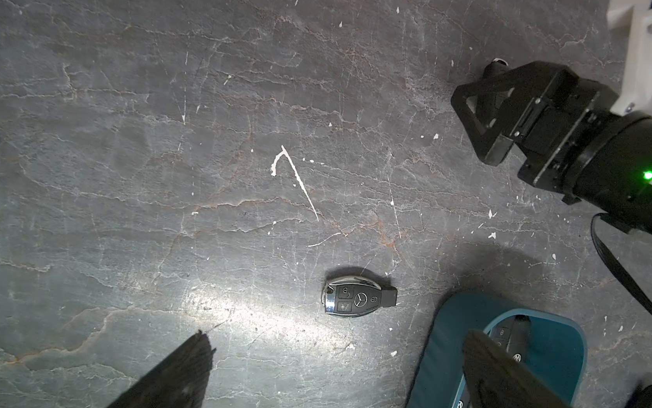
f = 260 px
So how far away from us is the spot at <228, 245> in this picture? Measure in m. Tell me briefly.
The spot at <228, 245> has a depth from the camera of 0.224 metres.
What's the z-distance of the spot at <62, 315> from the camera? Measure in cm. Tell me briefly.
The spot at <62, 315> has a depth from the camera of 20.0 centimetres.
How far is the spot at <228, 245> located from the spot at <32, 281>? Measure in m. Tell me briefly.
The spot at <228, 245> and the spot at <32, 281> are 0.130 metres apart.
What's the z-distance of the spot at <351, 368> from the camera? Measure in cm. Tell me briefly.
The spot at <351, 368> appears at a camera distance of 26.8 centimetres.
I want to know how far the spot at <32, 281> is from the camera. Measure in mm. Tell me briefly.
Seen from the camera, the spot at <32, 281> lies at a depth of 193 millimetres.
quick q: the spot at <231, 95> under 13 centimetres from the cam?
nope
